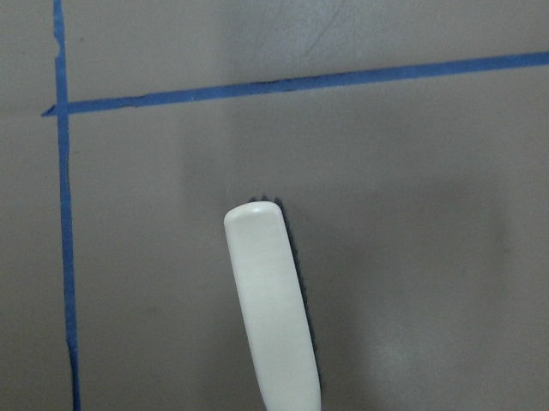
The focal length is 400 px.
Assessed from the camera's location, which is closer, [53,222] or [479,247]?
[479,247]

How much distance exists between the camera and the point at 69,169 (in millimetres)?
331

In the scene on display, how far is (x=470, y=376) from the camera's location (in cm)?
28.8

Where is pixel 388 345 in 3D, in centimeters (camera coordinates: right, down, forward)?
(8.4, 10.6, 29.6)

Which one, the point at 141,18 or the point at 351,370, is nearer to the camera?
the point at 351,370

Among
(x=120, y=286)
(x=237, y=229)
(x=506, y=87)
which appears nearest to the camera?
(x=237, y=229)

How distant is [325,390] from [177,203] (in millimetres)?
185

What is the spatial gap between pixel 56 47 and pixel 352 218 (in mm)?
285

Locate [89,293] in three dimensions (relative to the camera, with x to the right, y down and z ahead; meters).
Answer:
(-0.153, 0.074, 0.327)

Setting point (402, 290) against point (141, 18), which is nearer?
point (402, 290)

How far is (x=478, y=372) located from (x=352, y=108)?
0.216 metres

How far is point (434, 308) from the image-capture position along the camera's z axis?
0.293 m

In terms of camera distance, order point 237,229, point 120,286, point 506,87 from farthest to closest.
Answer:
1. point 120,286
2. point 506,87
3. point 237,229

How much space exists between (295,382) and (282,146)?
0.559 feet

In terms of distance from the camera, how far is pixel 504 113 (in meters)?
0.289

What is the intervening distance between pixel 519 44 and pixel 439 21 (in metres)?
0.059

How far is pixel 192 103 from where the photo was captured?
1.046 feet

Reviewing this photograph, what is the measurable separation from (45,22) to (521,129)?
39.1cm

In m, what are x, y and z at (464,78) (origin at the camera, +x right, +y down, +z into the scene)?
(0.140, -0.093, 0.293)

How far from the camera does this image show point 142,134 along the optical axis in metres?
0.323

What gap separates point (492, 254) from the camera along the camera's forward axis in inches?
11.35

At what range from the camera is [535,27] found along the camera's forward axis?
0.942 ft

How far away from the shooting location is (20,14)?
34.0 centimetres
